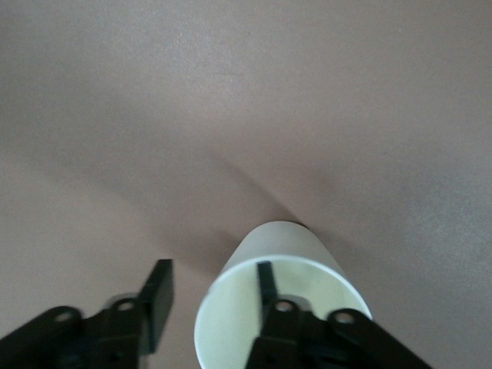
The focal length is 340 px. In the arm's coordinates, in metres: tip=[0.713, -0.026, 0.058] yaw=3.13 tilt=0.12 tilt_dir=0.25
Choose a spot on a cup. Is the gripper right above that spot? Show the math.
Cup: pixel (234, 316)
Going straight down, the gripper lands at: (212, 290)
Gap right in the image ~ 0.008 m
Gap up in the image ~ -0.026 m
Image right, in the arm's axes = (cos(yaw), sin(yaw)) = (cos(3.13), sin(3.13)) = (-1.000, 0.012)
Image up, in the arm's axes = (-sin(yaw), cos(yaw)) = (-0.012, -1.000)
Move = gap right * image right + gap up * image up = 0.008 * (-1.000, 0.012) + (-0.026) * (-0.012, -1.000) = (-0.008, 0.026) m
New position = tip + move = (0.713, -0.026) + (-0.008, 0.026) = (0.705, 0.000) m
Distance to move = sqrt((-0.008)**2 + 0.026**2) = 0.027 m
Lined up (within 0.02 m)? 0.027 >= 0.02, so no
